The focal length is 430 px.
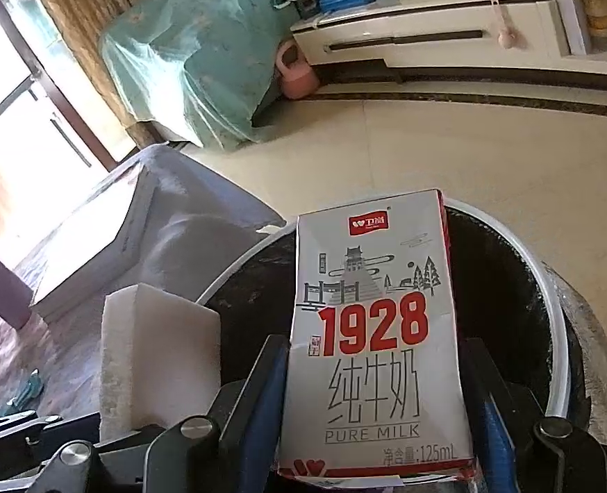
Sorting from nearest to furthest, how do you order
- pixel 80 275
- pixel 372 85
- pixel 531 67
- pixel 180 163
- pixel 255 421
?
pixel 255 421 < pixel 80 275 < pixel 180 163 < pixel 531 67 < pixel 372 85

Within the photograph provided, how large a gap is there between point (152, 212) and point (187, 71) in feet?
4.03

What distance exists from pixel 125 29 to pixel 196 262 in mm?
1919

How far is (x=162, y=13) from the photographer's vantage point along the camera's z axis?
166.4 centimetres

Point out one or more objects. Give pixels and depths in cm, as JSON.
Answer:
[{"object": "milk carton", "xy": [373, 336], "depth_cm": 11.2}]

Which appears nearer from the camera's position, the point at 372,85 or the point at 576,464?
the point at 576,464

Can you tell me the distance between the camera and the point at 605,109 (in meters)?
0.79

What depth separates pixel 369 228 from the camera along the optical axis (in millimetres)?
129

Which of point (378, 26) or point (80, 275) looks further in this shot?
point (378, 26)

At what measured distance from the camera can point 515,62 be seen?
962mm

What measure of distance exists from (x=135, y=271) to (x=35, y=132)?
3.08m

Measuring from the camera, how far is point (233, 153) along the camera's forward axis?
1.67 m

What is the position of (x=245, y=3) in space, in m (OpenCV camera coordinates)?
(-0.260, -0.947, 1.484)

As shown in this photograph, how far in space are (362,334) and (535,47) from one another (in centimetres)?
108.4

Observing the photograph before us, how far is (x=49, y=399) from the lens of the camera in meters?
0.30

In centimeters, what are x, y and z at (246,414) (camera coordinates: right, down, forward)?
(-1.3, 3.6, 8.8)

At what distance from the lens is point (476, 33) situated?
0.98 m

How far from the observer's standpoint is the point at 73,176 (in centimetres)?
290.1
